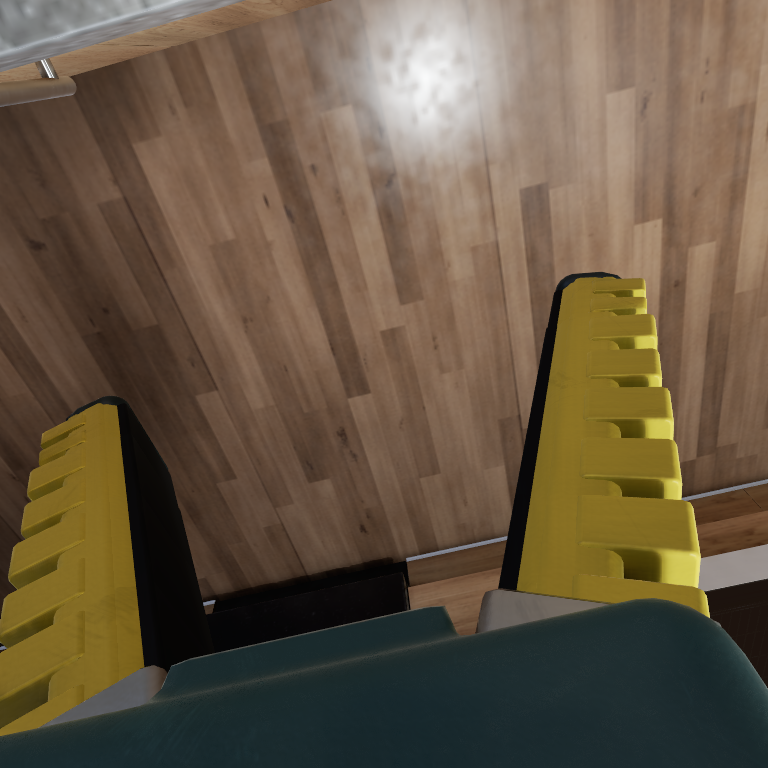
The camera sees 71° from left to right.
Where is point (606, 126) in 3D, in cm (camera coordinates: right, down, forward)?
(42.6, -49.3, 103.8)

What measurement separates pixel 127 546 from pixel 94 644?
1.9 cm

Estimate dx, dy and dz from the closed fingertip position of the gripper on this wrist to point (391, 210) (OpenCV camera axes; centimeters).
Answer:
(2.4, -35.0, 95.3)

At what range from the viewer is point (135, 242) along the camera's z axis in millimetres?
1092

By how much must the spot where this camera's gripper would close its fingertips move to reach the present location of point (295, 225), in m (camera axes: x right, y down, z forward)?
(-0.170, -0.320, 0.956)

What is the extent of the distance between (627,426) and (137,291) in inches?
47.93

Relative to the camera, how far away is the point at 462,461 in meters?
1.451

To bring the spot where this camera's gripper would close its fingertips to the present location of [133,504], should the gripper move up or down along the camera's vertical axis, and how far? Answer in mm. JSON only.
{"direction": "down", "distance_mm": 22}

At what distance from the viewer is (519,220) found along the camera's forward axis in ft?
3.680

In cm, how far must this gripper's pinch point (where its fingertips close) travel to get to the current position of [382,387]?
117.2

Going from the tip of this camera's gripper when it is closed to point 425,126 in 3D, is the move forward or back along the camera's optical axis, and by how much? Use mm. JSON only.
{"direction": "forward", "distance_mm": 876}

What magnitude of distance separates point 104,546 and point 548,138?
1136mm

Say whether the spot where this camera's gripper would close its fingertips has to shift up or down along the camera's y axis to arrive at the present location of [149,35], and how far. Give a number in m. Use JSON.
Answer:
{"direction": "up", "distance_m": 0.382}

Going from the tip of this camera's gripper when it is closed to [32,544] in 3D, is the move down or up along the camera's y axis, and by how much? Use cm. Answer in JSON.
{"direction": "down", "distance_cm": 2.7}

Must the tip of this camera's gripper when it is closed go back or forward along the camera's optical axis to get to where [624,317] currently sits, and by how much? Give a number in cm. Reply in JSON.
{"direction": "back", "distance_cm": 3.6}

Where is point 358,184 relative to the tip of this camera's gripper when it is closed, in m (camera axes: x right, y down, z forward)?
(-0.041, -0.391, 0.923)

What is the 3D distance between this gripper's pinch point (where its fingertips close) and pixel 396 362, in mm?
1140

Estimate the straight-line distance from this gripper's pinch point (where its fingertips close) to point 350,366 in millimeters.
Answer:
1138

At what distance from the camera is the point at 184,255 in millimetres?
1112

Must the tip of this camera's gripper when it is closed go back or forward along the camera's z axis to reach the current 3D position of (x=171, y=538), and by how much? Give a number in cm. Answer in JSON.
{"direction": "back", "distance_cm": 3.2}
